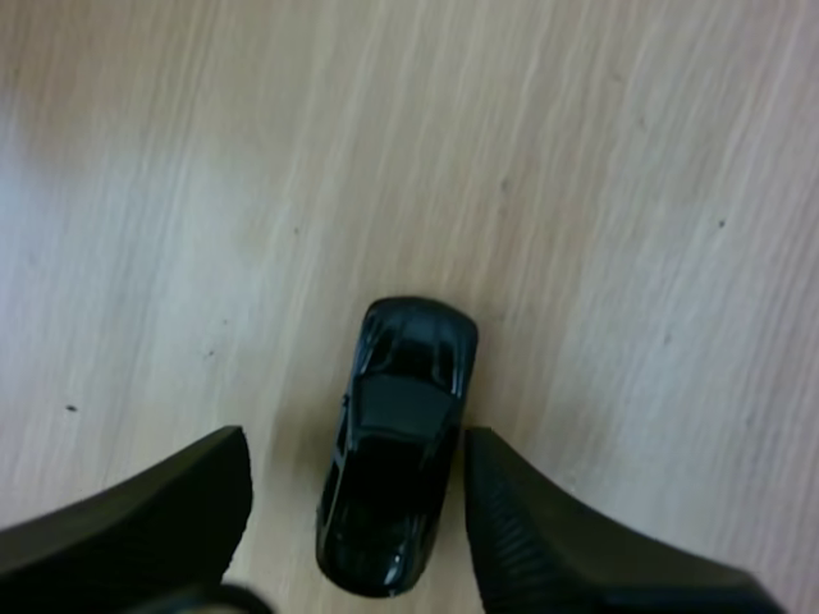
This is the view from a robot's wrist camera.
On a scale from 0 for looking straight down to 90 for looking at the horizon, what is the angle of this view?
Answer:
6°
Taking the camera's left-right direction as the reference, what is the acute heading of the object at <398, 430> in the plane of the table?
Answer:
77°
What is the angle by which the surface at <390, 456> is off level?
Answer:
3°
